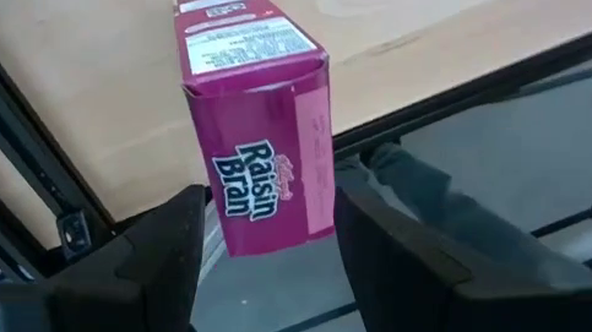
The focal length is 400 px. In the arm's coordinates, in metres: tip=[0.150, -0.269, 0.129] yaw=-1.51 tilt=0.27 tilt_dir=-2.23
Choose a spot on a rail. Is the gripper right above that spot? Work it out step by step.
Rail: pixel (4, 145)
Where the gripper would land: (257, 161)
Offset right in the picture ≈ -0.122 m
Offset up in the picture ≈ -0.047 m (measured in the arm's xy plane; from this camera angle, the point appears above the landing spot)
Picture right, in the arm's axes = (cos(yaw), sin(yaw)) = (cos(-1.51), sin(-1.51)) = (0.061, -0.998)
Picture up, in the arm's axes = (-sin(yaw), cos(yaw)) = (0.998, 0.061)
Move = offset right * picture right + offset up * picture up = -0.122 * (0.061, -0.998) + (-0.047) * (0.998, 0.061) = (-0.054, 0.119) m
New position = tip + move = (0.150, -0.269) + (-0.054, 0.119) = (0.096, -0.150) m
Distance to move = sqrt((-0.054)^2 + 0.119^2) = 0.131 m
Lined up (within 0.02 m)? 0.131 >= 0.02, so no
